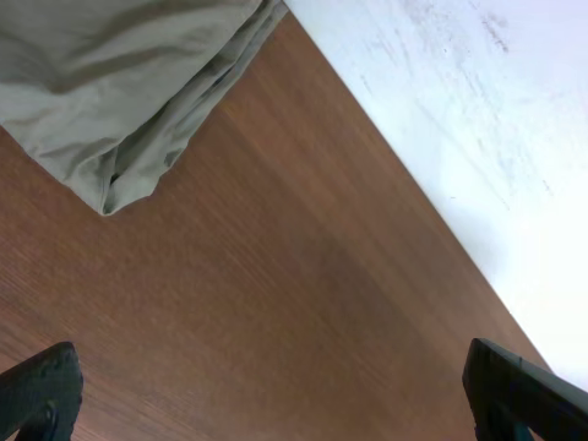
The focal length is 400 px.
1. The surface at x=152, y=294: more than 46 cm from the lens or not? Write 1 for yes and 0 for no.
0
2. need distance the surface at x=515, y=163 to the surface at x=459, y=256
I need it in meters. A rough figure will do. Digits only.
0.19
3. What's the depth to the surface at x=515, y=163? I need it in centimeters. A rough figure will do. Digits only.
44
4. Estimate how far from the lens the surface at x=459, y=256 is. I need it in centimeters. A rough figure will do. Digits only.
59
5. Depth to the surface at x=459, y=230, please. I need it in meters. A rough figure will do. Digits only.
0.57
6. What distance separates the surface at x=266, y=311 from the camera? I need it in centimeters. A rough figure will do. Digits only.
40
